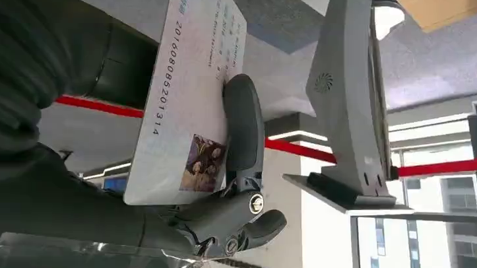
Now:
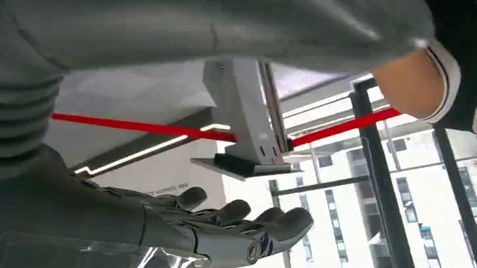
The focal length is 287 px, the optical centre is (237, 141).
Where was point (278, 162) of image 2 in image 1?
[382, 194]
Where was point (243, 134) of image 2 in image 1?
[347, 156]
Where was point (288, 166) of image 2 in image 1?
[393, 200]
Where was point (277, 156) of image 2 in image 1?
[382, 187]
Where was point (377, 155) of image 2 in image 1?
out of view
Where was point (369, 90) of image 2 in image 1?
out of view
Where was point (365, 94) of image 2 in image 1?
out of view
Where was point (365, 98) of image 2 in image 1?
out of view
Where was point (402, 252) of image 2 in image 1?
out of view
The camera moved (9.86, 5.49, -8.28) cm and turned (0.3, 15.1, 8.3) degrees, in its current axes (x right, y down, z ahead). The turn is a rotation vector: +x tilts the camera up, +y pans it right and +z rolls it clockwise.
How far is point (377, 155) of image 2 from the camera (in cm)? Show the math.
Match in image 1: out of view, so can't triangulate
Depth ≈ 314.8 cm
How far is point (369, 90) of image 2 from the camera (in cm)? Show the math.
Match in image 1: out of view, so can't triangulate
Depth ≈ 350.6 cm
